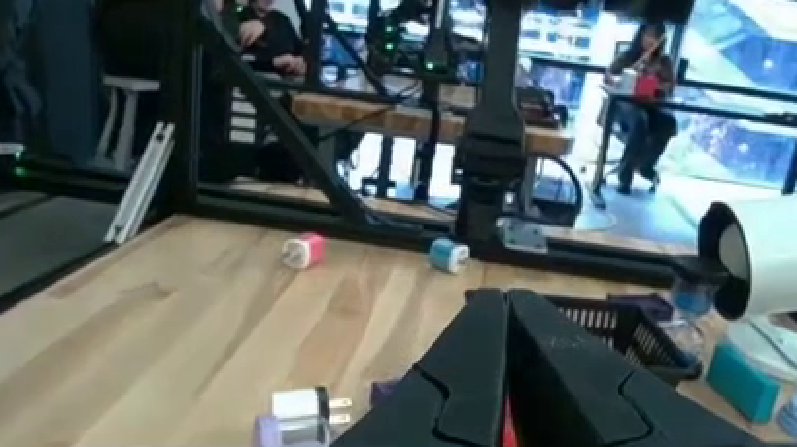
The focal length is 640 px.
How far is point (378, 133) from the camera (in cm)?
173.1
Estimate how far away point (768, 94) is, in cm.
395.8
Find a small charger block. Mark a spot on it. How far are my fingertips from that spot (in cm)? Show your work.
Where the fingertips would meet: at (518, 322), depth ≈ 10.9 cm
Small charger block: at (747, 387), depth ≈ 50.0 cm
Forward = object depth - fingertip depth = 50.0 - 10.9 = 39.1 cm
Right of the fingertips ≈ 22.0 cm
Down from the fingertips ≈ 11.9 cm
Total distance = sqrt(forward^2 + right^2 + down^2) = sqrt(39.1^2 + 22.0^2 + 11.9^2) = 46.4 cm
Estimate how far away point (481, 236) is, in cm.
73.7
